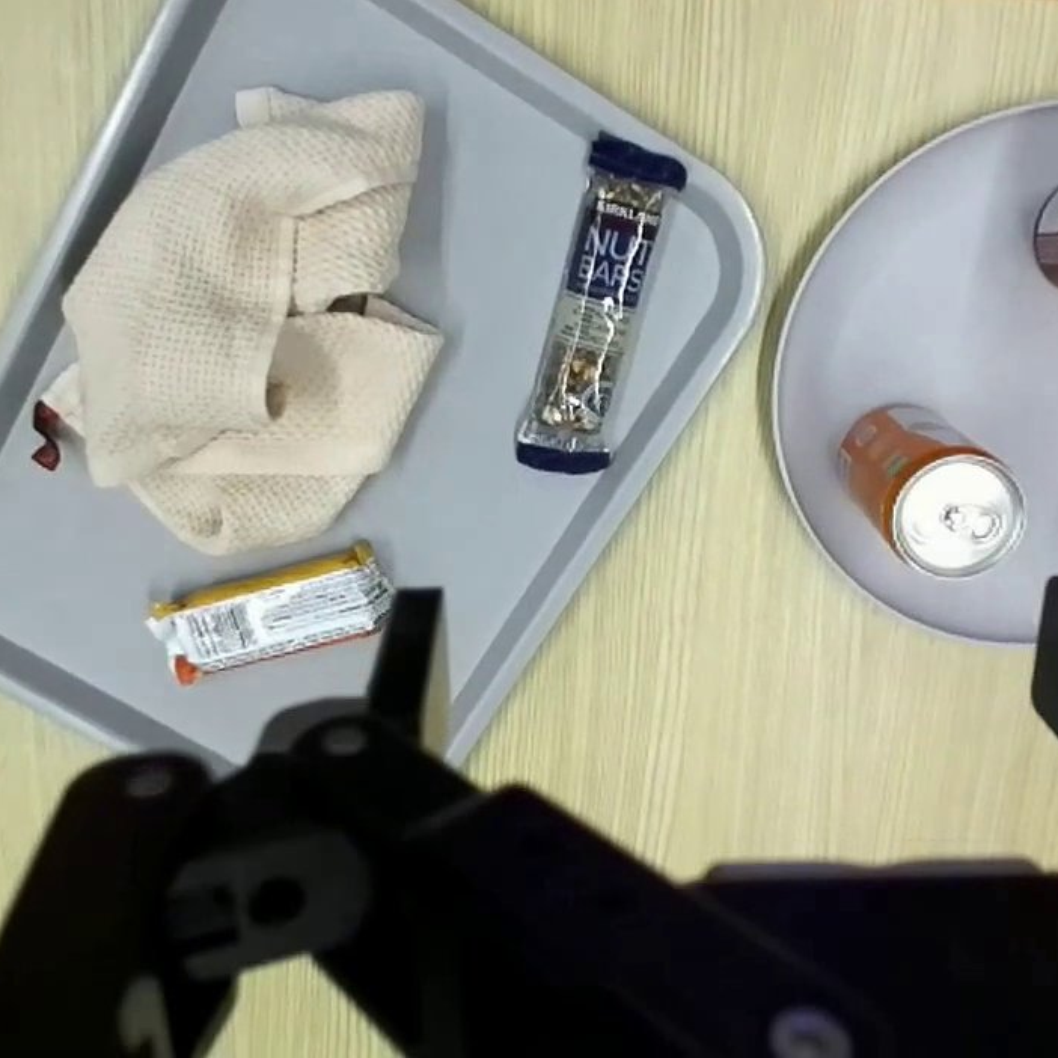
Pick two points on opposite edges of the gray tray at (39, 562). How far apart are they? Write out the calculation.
True span ≈ 30.2 cm
Edges: (43, 249), (609, 536)
Span in the image = sqrt((609 - 43)^2 + (536 - 249)^2) = 635 px
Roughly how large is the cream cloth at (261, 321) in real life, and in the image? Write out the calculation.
True span ≈ 24.2 cm
Edges: (144, 502), (409, 94)
Span in the image = sqrt((409 - 144)^2 + (502 - 94)^2) = 487 px
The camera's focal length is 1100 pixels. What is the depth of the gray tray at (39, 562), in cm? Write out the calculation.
Distance = focal length * true span / span in the image = 1100 * 30.2 / 635 = 52.3 cm
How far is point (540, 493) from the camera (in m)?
0.559
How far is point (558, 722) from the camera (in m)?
0.590
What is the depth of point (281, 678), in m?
0.589
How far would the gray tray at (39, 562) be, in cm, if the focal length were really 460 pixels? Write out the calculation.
Distance = focal length * true span / span in the image = 460 * 30.2 / 635 = 21.9 cm
